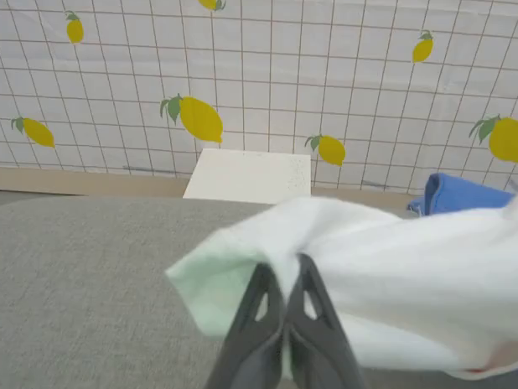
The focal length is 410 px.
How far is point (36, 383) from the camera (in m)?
0.196
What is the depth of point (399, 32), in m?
0.628
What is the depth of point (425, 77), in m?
0.668
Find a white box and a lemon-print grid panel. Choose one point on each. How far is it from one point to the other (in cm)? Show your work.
White box: at (246, 176), depth: about 71.9 cm
Lemon-print grid panel: at (253, 62), depth: about 67.3 cm
Difference in the image plane: about 18.0 cm
Depth difference = 71.9 - 67.3 = 4.6 cm
Straight-line distance = sqrt(difference in the image plane^2 + depth difference^2) = sqrt(18.0^2 + 4.6^2) = 18.6 cm
